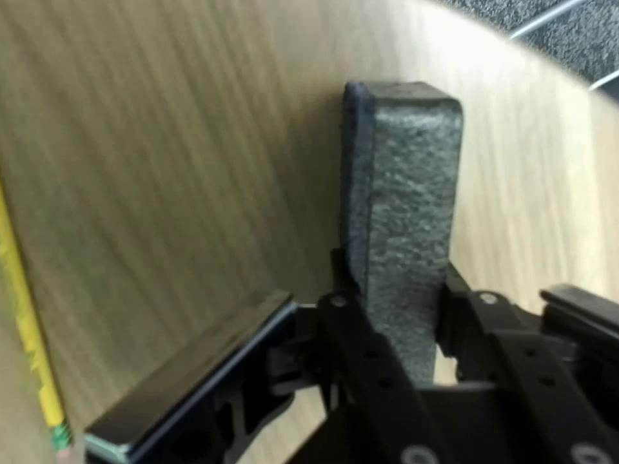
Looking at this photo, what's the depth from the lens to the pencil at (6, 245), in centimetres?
About 19.7cm.
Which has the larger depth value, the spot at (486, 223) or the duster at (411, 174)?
The spot at (486, 223).
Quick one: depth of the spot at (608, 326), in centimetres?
About 11.3cm.
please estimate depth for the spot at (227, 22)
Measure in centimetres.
About 17.2cm.
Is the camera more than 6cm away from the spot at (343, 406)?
Yes.
